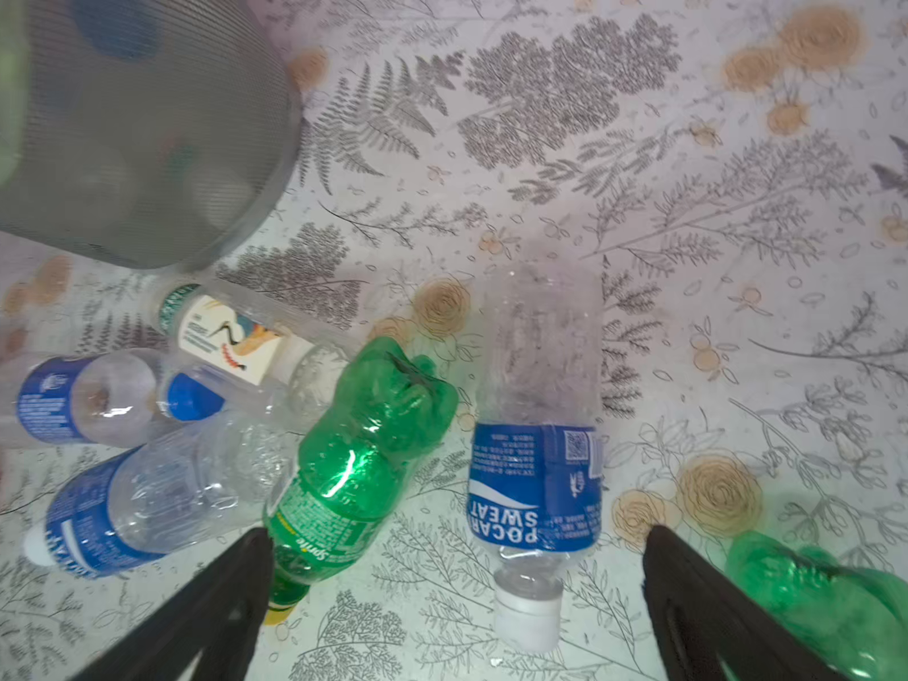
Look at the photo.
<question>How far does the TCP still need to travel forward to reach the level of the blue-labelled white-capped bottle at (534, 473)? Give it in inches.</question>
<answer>~2.2 in</answer>
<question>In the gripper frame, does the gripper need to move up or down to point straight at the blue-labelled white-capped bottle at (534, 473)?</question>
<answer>down</answer>
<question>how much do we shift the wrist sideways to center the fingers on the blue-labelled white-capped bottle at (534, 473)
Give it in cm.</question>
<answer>right 3.4 cm</answer>
